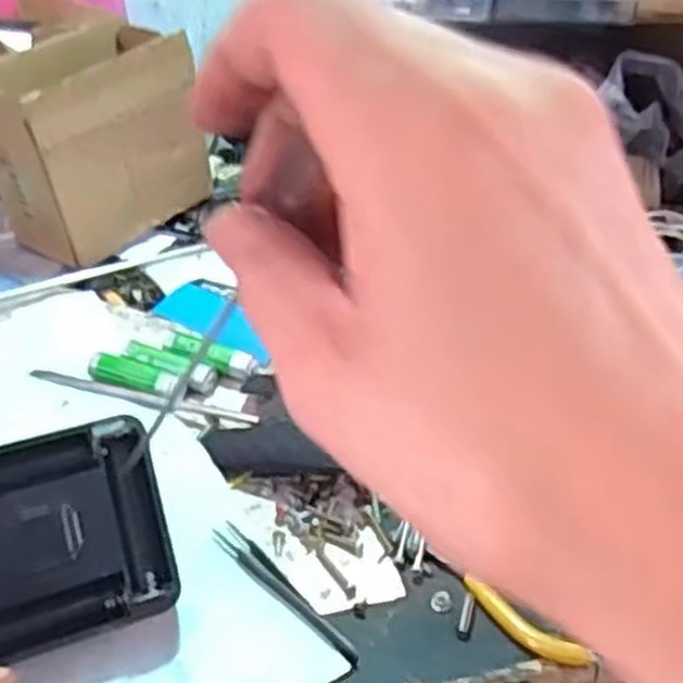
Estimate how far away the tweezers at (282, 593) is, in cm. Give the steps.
Edge pixels: (217, 528), (357, 666)
Physical size across the view ~ 9.2 cm
Apparent size = sqrt((357 - 217)**2 + (666 - 528)**2) = 197 px
Focal length ~ 870 px
Distance from the camera = focal length * physical size / apparent size = 870 * 9.2 / 197 = 40.6 cm
